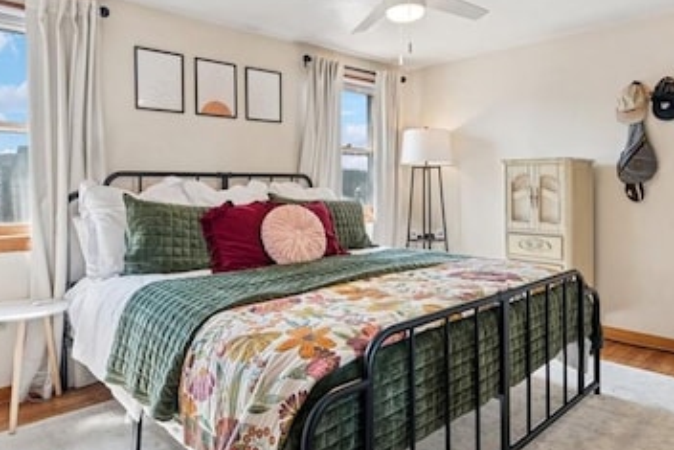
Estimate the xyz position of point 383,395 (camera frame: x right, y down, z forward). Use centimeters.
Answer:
(15, 54, 168)

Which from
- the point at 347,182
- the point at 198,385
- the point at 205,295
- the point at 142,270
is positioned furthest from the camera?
the point at 347,182

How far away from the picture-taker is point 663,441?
239cm

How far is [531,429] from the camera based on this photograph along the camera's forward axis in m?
2.41

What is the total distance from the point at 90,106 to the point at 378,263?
1.97 m

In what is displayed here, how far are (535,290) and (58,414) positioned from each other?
8.26ft

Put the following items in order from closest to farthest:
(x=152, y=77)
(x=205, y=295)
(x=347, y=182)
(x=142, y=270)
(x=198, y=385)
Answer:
1. (x=198, y=385)
2. (x=205, y=295)
3. (x=142, y=270)
4. (x=152, y=77)
5. (x=347, y=182)

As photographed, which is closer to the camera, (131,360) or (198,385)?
(198,385)

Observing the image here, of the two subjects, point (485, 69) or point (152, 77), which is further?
point (485, 69)

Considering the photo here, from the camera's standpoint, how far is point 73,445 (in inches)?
98.5

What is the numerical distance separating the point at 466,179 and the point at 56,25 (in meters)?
3.57

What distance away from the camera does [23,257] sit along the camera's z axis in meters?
3.01

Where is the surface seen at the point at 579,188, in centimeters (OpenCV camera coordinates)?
(185, -29, 382)

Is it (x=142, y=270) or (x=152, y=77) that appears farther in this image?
(x=152, y=77)

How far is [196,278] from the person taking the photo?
8.07 ft

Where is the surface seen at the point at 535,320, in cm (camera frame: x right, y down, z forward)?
(94, 44, 244)

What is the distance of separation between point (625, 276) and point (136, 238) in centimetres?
346

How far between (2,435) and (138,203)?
125 centimetres

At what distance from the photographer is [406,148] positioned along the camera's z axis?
4.74 metres

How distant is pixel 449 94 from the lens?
4.95 meters

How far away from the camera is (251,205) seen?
306cm

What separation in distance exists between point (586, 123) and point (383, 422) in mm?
3285

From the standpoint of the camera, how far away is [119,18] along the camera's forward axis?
10.8 feet
